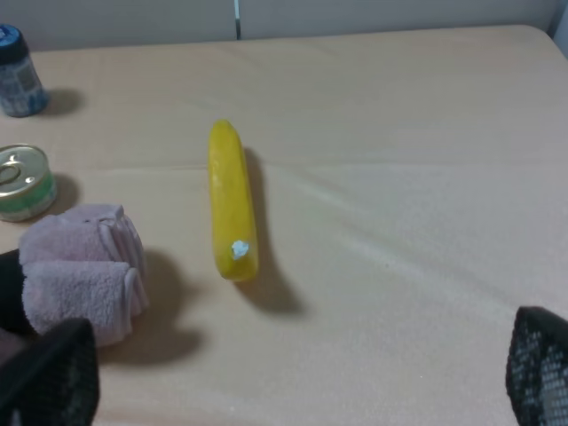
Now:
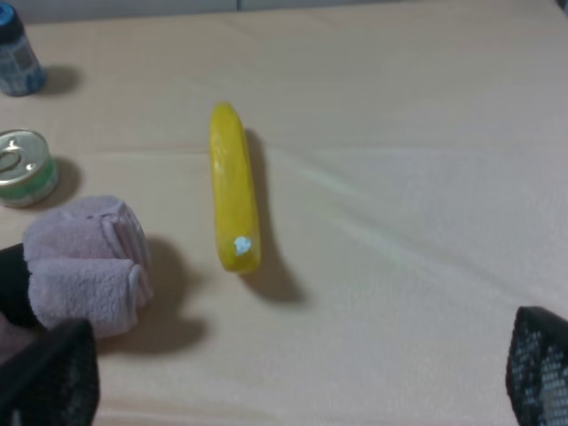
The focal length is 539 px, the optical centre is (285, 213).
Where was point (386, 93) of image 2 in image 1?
[382, 115]
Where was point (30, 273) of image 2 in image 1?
[25, 277]
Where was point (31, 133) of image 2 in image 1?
[31, 148]
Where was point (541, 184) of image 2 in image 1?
[538, 199]
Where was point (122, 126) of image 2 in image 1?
[122, 144]
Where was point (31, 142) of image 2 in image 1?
[31, 156]
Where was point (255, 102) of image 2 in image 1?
[253, 122]
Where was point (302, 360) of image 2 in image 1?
[300, 371]
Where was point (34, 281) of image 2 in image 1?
[28, 284]
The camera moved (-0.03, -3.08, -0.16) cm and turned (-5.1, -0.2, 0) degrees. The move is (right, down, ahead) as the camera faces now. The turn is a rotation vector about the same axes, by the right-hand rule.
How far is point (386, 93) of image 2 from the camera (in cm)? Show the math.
Match in image 1: (382, 115)
Lens distortion: small
With the camera's turn undone = (382, 115) rotated by (5.1, 0.2, 0) degrees = (386, 64)
Parallax in y = 64 − 93 = -29 px
Pixels from centre = 64 − 213 = -149 px
Depth = (focal length × move down − pixels from centre × move ahead) / parallax = (539 × (-3.08) − (-149) × (-0.16)) / (-29) = (-1660.12 − 23.84) / (-29) = -1683.96 / (-29) = 58.1 cm
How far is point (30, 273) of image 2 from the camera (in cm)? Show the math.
Match in image 1: (25, 277)
Lens distortion: small
With the camera's turn undone = (25, 277) rotated by (5.1, 0.2, 0) degrees = (29, 229)
Parallax in y = 229 − 273 = -44 px
Pixels from centre = 229 − 213 = 16 px
Depth = (focal length × move down − pixels from centre × move ahead) / parallax = (539 × (-3.08) − 16 × (-0.16)) / (-44) = (-1660.12 − (-2.56)) / (-44) = -1657.56 / (-44) = 37.7 cm
